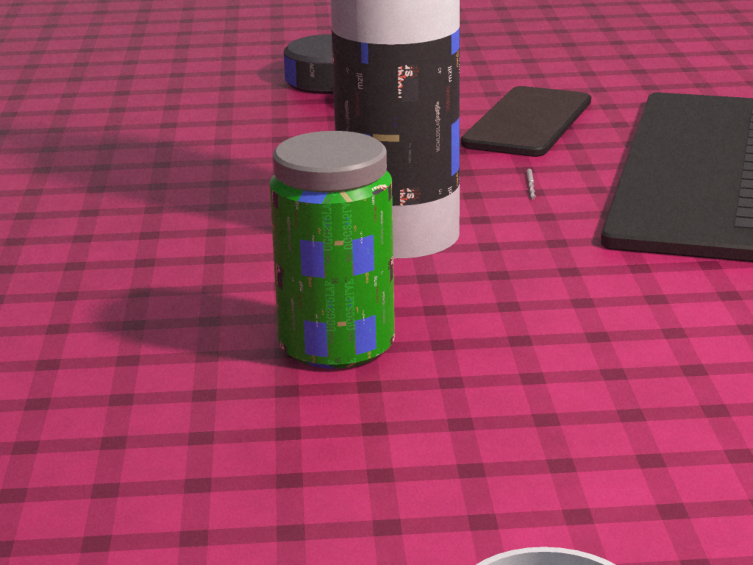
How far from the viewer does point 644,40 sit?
5.056 ft

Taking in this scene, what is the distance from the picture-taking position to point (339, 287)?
2.941 ft

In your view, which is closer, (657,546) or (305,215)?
(657,546)

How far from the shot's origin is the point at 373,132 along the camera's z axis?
1034 millimetres

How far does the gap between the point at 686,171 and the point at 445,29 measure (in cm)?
26.6

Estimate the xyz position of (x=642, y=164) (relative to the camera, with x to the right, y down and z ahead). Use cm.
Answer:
(20.8, -9.3, 119.3)

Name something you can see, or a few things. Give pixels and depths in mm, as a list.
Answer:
- jar [333,248]: 885 mm

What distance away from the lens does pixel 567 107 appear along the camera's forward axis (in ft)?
4.37

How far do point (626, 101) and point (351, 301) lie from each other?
21.83 inches

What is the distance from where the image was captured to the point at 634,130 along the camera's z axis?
1.30 meters

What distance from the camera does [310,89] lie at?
1405mm

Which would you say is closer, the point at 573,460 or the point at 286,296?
the point at 573,460

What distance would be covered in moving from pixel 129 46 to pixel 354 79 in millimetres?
596

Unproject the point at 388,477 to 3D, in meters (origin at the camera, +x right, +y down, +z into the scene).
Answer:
(0.006, 0.104, 0.815)

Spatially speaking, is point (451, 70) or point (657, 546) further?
point (451, 70)

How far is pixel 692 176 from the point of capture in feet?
3.83

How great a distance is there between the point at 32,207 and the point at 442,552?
21.67 inches

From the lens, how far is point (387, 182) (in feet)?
2.94
